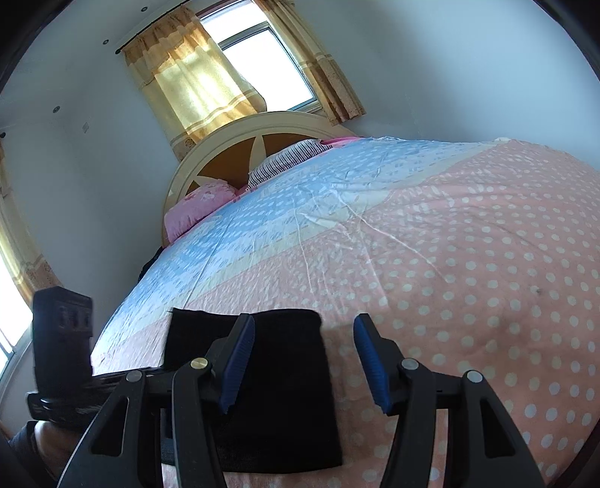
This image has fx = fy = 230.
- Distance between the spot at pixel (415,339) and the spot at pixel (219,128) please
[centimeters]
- 192.0 cm
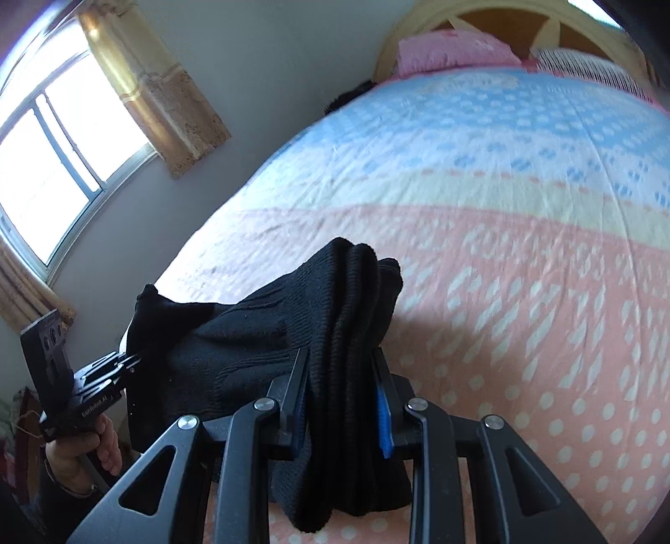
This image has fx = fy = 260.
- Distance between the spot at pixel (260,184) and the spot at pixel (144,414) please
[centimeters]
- 51.2 cm
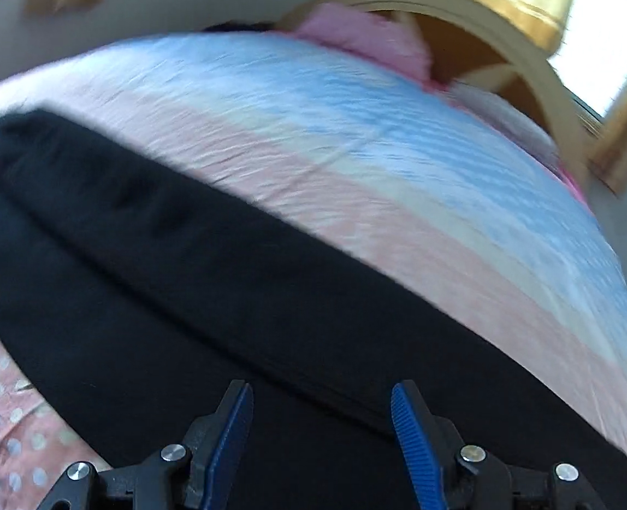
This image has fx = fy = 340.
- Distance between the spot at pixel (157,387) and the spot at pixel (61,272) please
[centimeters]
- 11.7 cm
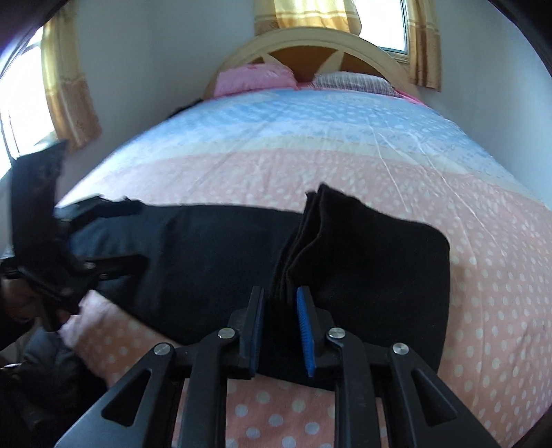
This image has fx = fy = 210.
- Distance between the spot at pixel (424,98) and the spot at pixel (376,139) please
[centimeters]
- 154.0 cm
